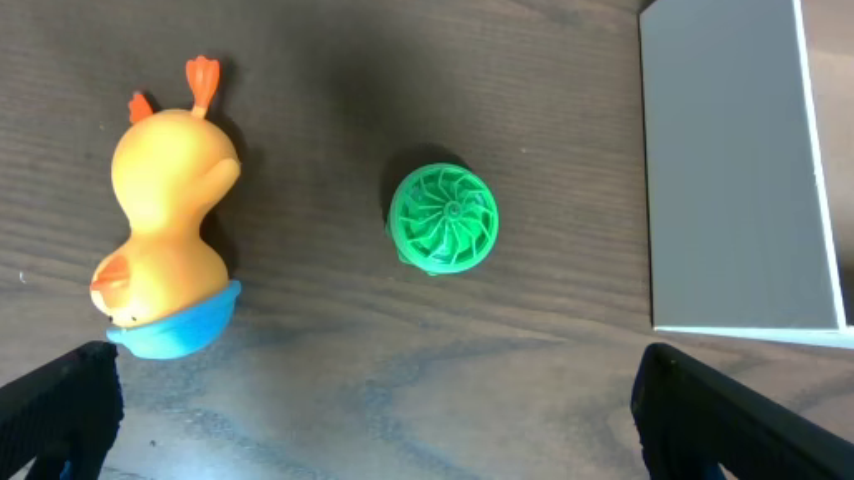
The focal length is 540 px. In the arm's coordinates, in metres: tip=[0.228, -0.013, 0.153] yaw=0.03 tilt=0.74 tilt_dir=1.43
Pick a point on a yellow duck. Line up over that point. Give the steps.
Yellow duck: at (163, 291)
Going straight down, the gripper lands at: (311, 348)
Offset right in the picture ≈ -0.059 m
Offset up in the picture ≈ 0.021 m
Picture right, in the arm's axes = (cos(yaw), sin(yaw)) = (cos(0.03), sin(0.03)) = (1.000, 0.030)
Picture up, in the arm's axes = (-sin(yaw), cos(yaw)) = (-0.030, 1.000)
Move = offset right × picture right + offset up × picture up = -0.059 × (1.000, 0.030) + 0.021 × (-0.030, 1.000) = (-0.060, 0.019) m
Target = tip + move = (0.228, -0.013) + (-0.060, 0.019) = (0.168, 0.006) m
Length of the move = √((-0.060)² + 0.019²) = 0.063 m
Already lined up (within 0.02 m)? 0.063 ≥ 0.02, so no
